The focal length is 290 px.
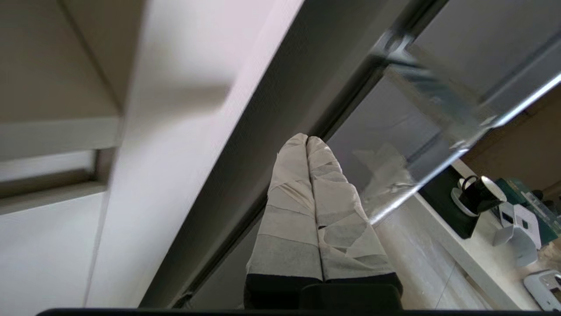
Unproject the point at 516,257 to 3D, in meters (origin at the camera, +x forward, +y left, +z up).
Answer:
(0.759, -0.640, -0.266)

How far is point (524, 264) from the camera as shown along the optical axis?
0.736m

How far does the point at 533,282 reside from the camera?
2.318ft

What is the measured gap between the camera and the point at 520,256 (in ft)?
2.479

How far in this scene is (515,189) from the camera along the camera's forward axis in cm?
93.9

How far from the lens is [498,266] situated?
71.7 centimetres

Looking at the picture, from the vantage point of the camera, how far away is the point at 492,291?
0.683m

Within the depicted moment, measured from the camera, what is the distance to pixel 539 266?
2.332 ft

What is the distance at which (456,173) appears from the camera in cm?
86.5

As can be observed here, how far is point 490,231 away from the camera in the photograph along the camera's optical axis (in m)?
0.824
